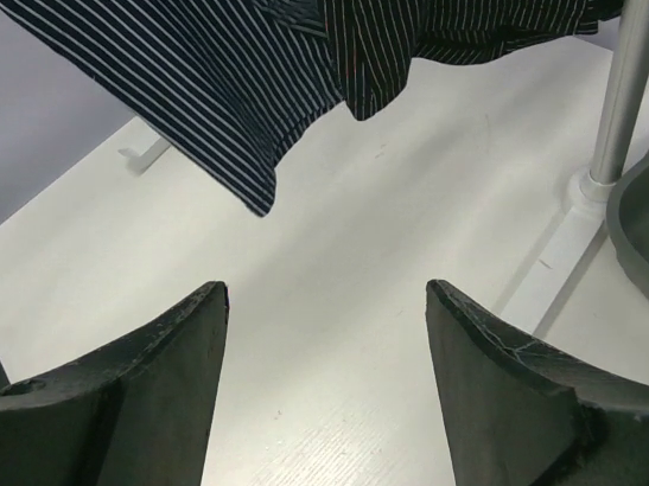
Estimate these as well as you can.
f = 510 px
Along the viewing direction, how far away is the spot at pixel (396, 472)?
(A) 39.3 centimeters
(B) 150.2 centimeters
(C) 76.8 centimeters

(A)

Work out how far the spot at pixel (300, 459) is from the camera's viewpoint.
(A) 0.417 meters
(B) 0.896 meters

(A)

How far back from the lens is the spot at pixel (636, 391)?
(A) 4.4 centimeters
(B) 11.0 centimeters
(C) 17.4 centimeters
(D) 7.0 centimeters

(D)

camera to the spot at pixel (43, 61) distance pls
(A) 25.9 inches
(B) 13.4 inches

(A)

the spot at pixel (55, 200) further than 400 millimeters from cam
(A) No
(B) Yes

(B)

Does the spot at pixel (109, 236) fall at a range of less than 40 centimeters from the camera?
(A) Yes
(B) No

(B)

